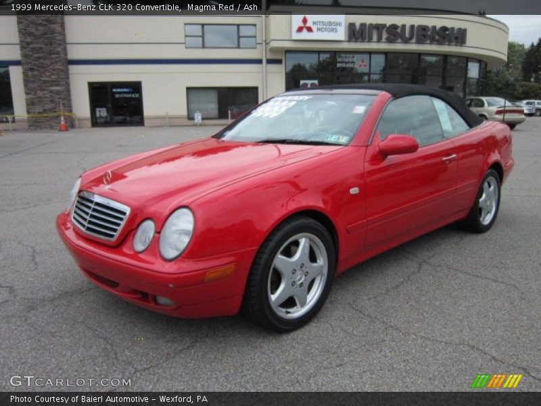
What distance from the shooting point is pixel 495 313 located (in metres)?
3.01

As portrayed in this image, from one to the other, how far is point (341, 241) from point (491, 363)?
3.62 ft

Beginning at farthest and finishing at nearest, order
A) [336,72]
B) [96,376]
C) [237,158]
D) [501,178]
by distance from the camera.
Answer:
[336,72] → [501,178] → [237,158] → [96,376]

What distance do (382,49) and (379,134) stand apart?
25116 mm

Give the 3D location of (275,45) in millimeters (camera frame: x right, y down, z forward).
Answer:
(277, -8595, 24844)

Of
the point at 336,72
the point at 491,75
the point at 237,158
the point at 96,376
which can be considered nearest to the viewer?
the point at 96,376

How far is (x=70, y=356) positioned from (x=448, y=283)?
8.76 ft

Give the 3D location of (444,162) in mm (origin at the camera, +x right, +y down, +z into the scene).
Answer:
(1479, -342, 3859)

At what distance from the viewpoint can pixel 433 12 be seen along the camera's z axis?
27516mm

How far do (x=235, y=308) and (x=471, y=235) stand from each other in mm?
3060

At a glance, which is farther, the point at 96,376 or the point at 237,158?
the point at 237,158

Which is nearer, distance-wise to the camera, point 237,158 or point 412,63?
point 237,158

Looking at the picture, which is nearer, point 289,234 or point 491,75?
point 289,234

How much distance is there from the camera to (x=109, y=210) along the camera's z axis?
105 inches

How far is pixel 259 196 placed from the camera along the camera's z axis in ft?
8.39

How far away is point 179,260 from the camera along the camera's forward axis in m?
2.33

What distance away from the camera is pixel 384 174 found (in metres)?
3.27

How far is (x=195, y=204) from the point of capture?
2402 mm

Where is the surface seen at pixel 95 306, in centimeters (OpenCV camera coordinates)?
(-120, 71, 312)

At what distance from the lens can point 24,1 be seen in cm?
2288

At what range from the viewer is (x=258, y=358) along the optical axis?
2539 mm

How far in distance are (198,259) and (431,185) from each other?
2.22 metres

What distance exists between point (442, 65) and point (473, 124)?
88.0 feet
